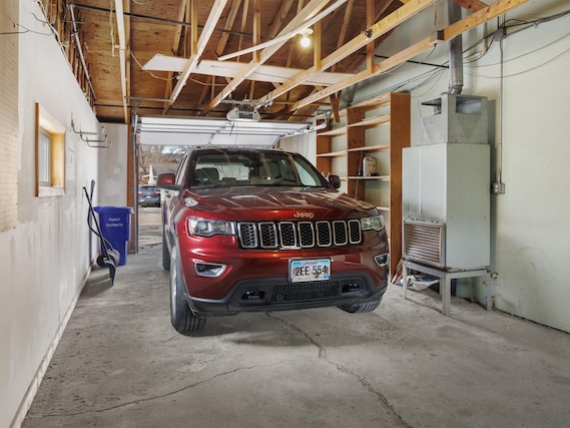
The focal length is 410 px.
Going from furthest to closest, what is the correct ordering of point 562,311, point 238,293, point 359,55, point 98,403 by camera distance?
point 359,55
point 562,311
point 238,293
point 98,403

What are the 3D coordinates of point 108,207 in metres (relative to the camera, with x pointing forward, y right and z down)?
(5.82, -2.50, -0.08)

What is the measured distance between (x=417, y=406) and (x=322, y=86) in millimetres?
5258

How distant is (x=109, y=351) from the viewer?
9.42 ft

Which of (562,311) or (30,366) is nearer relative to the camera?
(30,366)

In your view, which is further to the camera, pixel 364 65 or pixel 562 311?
pixel 364 65

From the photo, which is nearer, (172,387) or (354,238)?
(172,387)

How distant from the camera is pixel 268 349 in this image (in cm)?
291

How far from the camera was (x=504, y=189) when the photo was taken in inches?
152

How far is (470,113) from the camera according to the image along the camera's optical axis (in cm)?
389

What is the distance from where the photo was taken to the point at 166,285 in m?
4.82

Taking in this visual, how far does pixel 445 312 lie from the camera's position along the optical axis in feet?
12.3

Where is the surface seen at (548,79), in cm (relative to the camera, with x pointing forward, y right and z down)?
(341, 224, -114)

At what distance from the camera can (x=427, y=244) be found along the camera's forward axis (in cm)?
402

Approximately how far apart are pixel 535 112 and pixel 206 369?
3409 millimetres

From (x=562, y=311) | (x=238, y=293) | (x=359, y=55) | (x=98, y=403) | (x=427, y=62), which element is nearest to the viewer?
(x=98, y=403)

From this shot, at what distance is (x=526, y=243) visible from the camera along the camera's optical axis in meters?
3.64

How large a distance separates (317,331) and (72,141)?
290 cm

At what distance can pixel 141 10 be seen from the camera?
17.2 feet

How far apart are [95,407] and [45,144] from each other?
213 centimetres

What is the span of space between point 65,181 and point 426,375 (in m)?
3.16

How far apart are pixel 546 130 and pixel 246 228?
273cm

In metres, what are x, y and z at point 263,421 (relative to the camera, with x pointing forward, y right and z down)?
(2.00, -0.10, 1.02)
